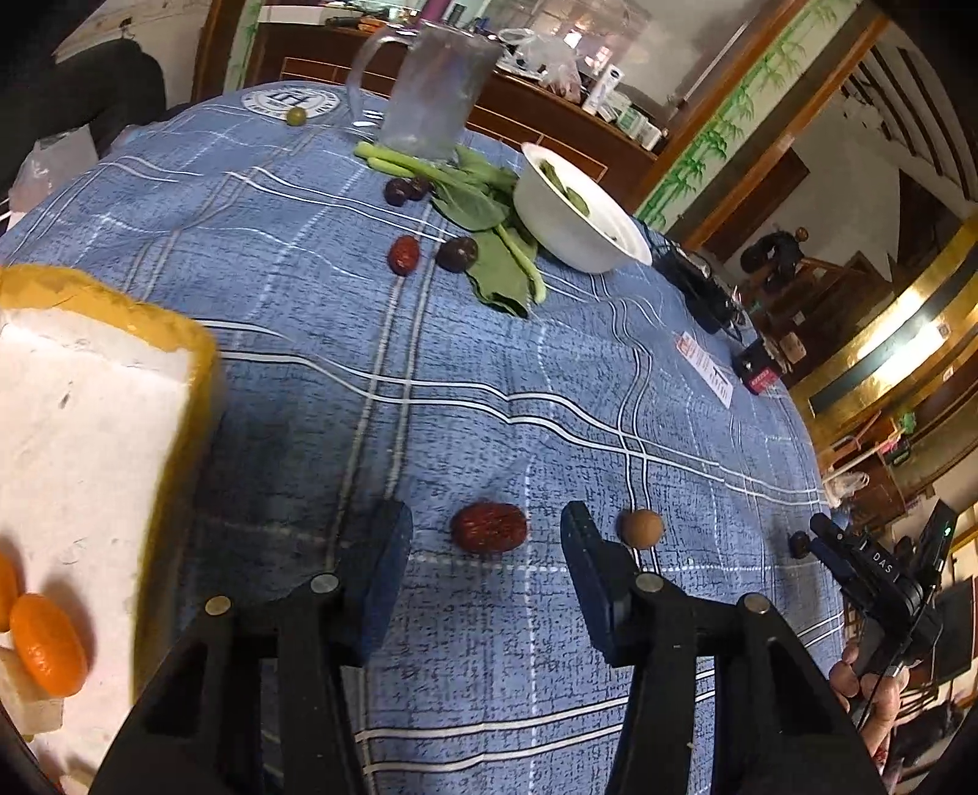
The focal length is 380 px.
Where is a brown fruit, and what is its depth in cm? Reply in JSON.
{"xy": [483, 528], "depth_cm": 13.9}
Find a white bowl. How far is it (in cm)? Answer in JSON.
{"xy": [602, 241], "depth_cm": 25.2}
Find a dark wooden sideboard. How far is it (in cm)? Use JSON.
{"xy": [514, 111], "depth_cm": 71.1}
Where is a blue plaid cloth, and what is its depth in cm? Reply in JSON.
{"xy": [371, 384], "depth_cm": 16.0}
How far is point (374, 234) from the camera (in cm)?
22.1
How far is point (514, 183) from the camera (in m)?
0.306
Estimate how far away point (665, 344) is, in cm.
31.1
